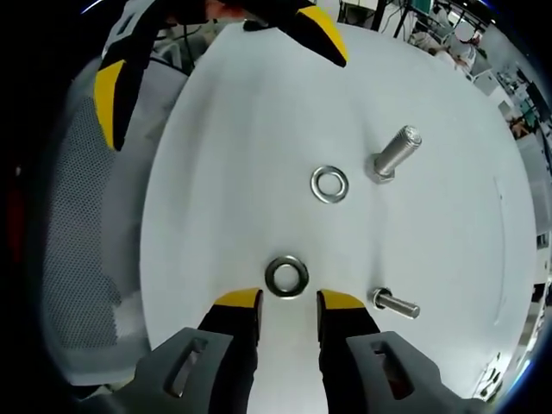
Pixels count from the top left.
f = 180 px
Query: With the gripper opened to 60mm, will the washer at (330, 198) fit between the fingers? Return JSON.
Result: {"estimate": true}
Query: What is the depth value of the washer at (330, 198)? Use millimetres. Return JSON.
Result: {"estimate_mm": 156}
